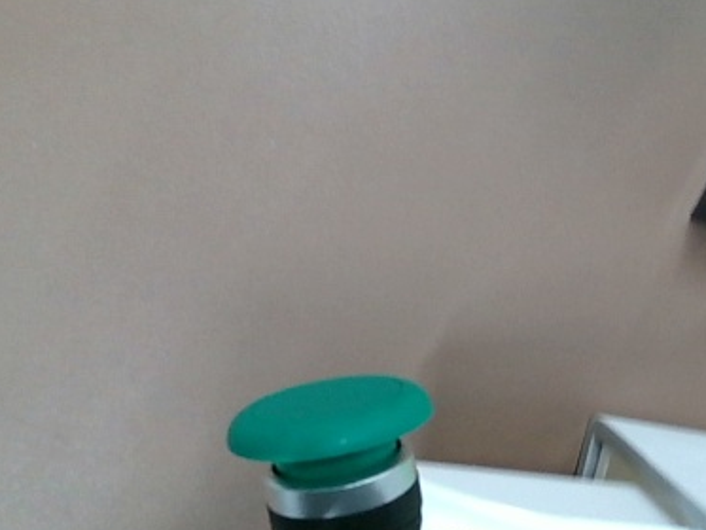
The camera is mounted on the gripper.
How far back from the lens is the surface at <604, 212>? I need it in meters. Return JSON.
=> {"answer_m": 0.443}
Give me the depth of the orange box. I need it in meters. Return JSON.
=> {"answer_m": null}
